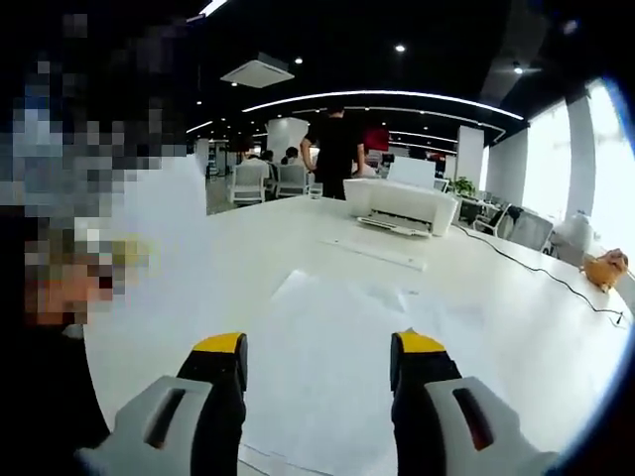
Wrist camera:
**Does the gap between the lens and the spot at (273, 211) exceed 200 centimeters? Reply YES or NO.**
NO

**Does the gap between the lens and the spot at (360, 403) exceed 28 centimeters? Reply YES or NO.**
NO

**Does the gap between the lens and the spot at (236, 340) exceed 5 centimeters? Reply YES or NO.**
YES

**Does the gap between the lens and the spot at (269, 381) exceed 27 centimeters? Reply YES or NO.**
NO

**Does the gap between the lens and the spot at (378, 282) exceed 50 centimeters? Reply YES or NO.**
NO

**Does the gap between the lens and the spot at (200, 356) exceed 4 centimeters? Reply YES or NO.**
YES

